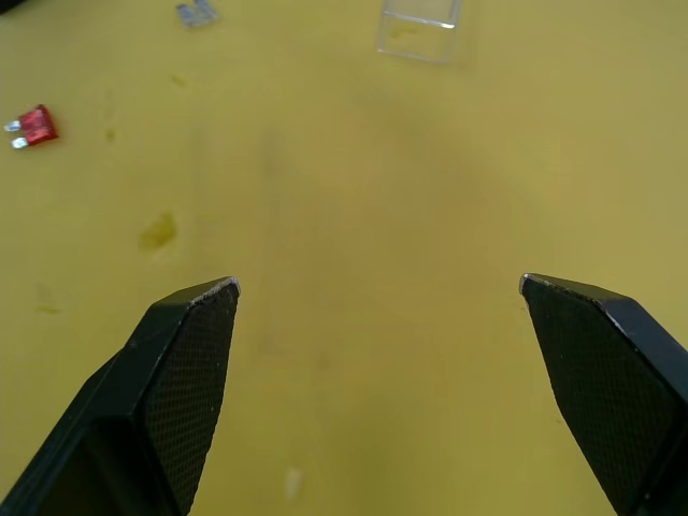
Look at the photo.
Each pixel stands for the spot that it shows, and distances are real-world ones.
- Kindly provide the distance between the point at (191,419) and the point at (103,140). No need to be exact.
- 157 millimetres
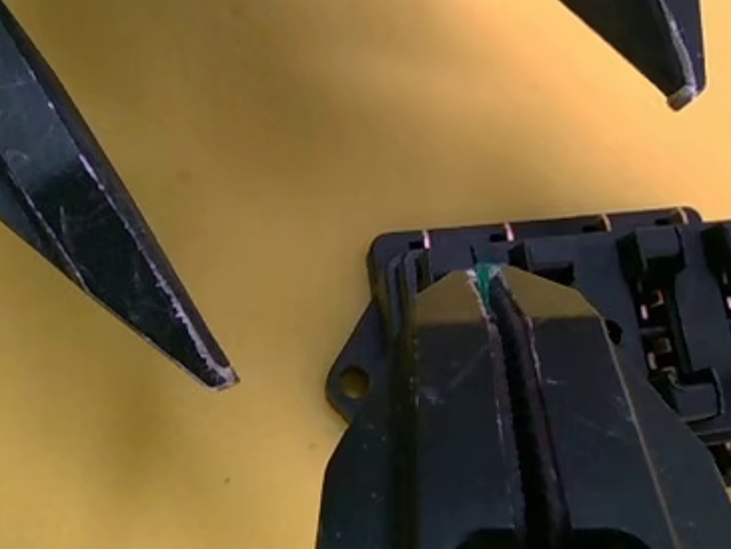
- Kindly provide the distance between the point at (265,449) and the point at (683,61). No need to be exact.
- 87 millimetres
